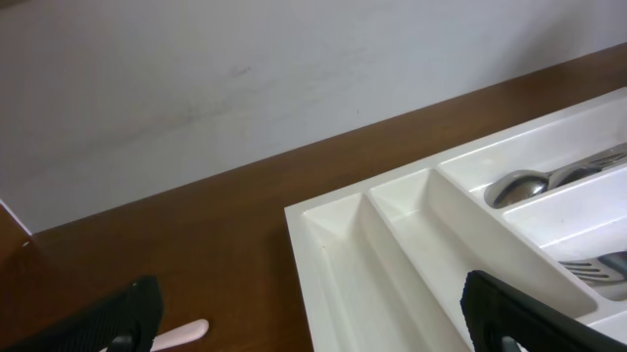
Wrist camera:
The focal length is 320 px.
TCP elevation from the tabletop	17 cm
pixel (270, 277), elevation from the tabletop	0 cm
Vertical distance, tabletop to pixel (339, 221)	2 cm
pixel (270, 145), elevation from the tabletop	2 cm
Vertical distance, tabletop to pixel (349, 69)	11 cm
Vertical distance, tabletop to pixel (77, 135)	15 cm
